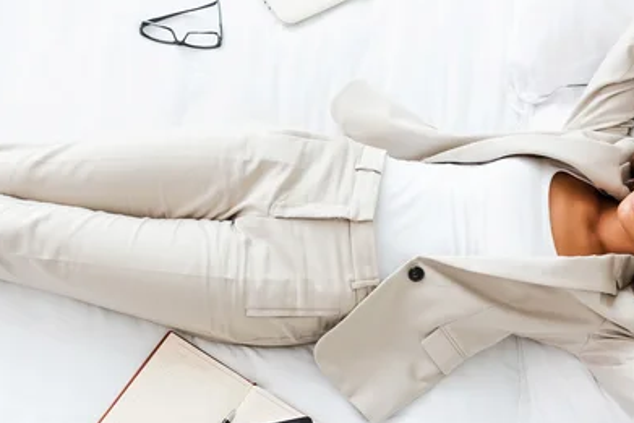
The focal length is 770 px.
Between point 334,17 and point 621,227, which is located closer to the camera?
point 621,227

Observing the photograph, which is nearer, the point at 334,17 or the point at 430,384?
the point at 430,384

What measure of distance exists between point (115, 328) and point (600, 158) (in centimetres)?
91

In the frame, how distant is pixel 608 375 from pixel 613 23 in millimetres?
718

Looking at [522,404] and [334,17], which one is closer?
[522,404]

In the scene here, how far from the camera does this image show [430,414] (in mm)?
1301

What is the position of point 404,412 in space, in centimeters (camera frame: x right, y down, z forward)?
(15, 35, 131)

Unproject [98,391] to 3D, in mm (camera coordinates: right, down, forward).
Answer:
(-359, 296, 1272)

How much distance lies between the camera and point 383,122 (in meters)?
1.48

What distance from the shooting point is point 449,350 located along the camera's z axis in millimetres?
1322

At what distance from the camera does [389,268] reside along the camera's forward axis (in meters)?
1.36

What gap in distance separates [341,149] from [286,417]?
19.0 inches

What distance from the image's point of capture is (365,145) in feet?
4.82

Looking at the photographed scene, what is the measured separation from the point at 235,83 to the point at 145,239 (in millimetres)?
449

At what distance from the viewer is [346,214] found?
1328 mm

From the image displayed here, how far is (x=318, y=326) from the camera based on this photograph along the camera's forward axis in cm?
133

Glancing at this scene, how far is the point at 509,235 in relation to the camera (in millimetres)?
1345

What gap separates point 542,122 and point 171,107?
2.47 ft

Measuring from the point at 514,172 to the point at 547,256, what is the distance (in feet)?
0.57

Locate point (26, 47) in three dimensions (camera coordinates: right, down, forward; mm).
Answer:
(-576, -325, 1579)

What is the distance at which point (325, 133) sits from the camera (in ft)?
5.11
